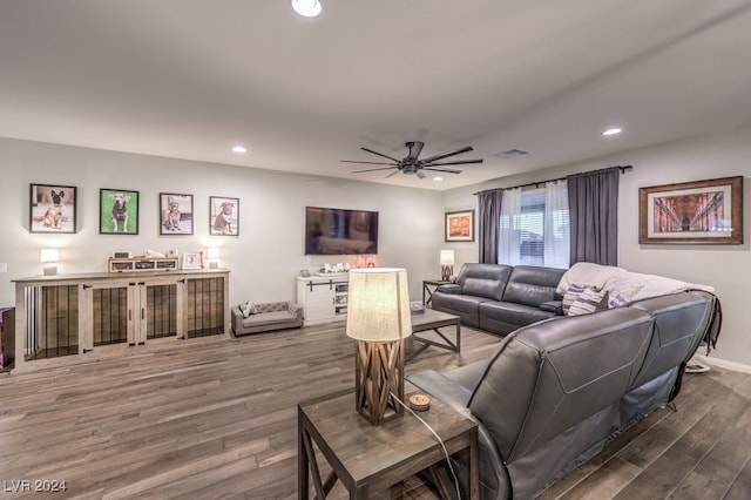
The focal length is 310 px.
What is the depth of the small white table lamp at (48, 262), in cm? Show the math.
Opposite edges: (49, 248), (49, 276)
Actual size ≈ 33.6 cm
Apparent size = 276 - 248 = 28 px
Depth = focal length * actual size / apparent size = 310 * 33.6 / 28 = 372.0 cm
